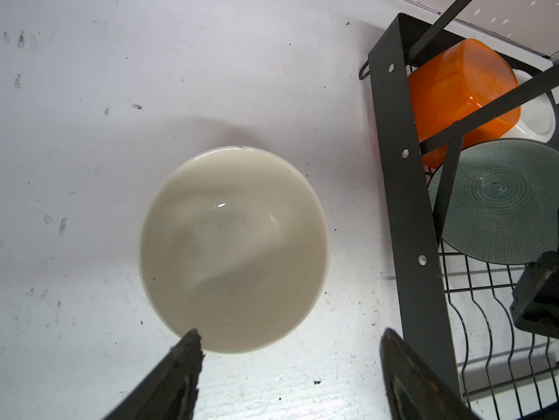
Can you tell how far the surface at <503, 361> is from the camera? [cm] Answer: 27.3 centimeters, roughly.
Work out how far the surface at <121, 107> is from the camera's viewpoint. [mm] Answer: Close to 214 millimeters.
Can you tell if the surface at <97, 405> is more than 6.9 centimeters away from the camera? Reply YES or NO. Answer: YES
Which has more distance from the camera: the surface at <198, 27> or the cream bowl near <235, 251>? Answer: The surface at <198, 27>, I'd say.
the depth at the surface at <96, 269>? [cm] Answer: About 18.5 centimeters from the camera.
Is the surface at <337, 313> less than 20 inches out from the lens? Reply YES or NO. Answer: YES
